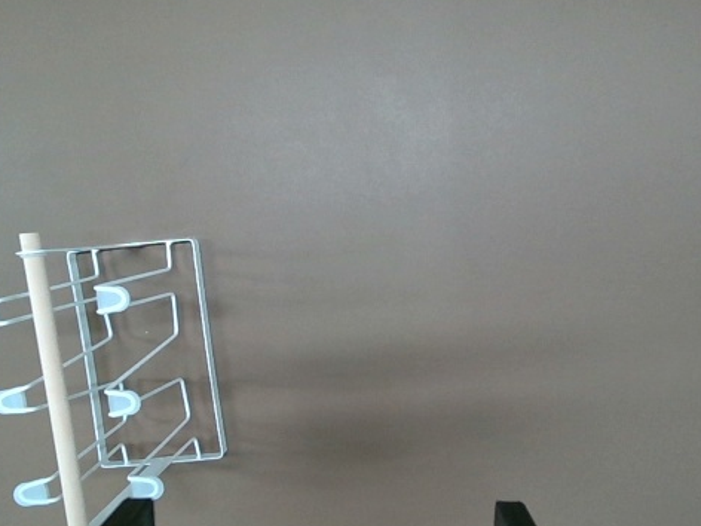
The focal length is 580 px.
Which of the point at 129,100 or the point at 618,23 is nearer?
the point at 618,23

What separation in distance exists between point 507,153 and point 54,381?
430 millimetres

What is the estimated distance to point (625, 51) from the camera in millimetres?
532

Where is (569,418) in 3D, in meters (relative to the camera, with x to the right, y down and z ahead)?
(0.219, 0.155, 0.561)

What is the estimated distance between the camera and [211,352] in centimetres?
58.1

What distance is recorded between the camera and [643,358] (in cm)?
55.2

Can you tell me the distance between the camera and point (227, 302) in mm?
577

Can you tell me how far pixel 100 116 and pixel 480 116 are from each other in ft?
1.205

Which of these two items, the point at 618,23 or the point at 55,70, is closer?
the point at 618,23

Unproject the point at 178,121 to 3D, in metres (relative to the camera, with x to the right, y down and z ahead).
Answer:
(-0.165, -0.136, 0.567)

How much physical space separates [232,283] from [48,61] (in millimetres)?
278

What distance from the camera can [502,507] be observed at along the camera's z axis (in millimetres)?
144

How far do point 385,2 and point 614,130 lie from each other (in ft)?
0.801

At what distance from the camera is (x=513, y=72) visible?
21.28 inches

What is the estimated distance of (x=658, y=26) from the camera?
20.77 inches

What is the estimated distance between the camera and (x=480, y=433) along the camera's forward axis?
56.9 centimetres
